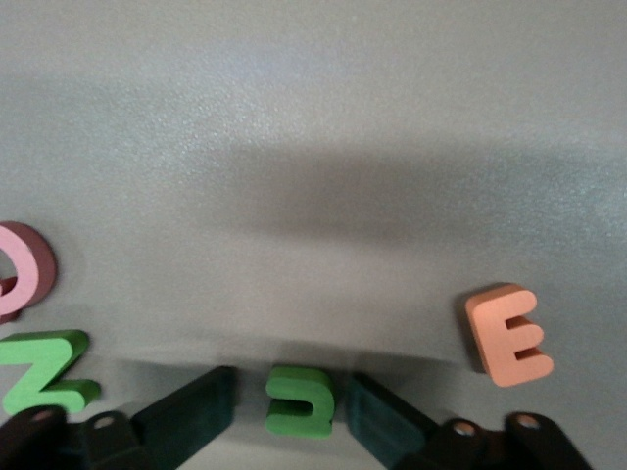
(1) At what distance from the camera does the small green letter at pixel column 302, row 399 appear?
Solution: The camera is 5.2 in from the small green letter at pixel column 302, row 399.
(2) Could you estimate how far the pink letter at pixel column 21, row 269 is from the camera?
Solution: That's 5.1 in.
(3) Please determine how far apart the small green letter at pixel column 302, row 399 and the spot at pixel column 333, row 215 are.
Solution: Best guess: 2.5 in.
